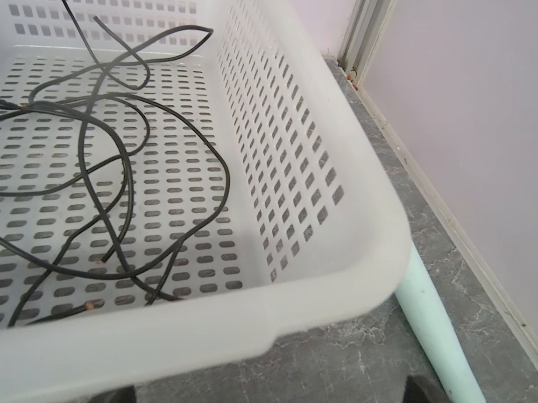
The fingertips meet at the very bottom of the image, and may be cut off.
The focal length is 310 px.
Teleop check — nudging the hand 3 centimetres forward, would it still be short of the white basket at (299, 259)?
Yep
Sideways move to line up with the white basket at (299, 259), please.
Right by 1.7 centimetres
